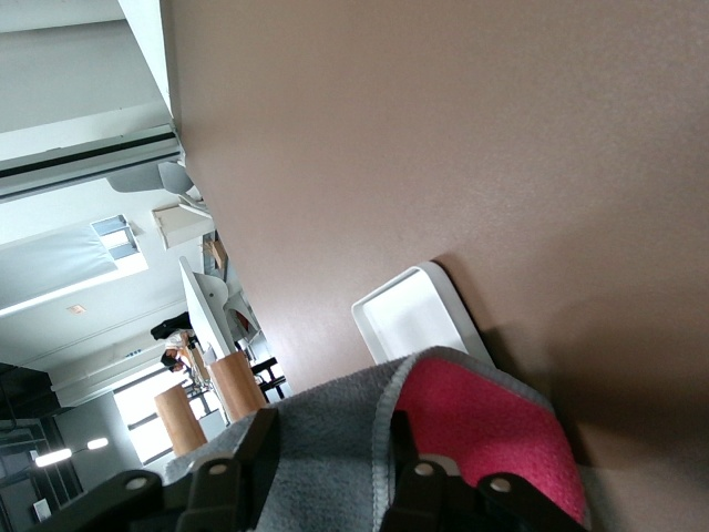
what depth is the cloth near [322, 427] at
=> Approx. 14.2 cm
Need the closer of the spot at pixel [499, 93] and the spot at pixel [509, 480] to the camera.
=> The spot at pixel [509, 480]
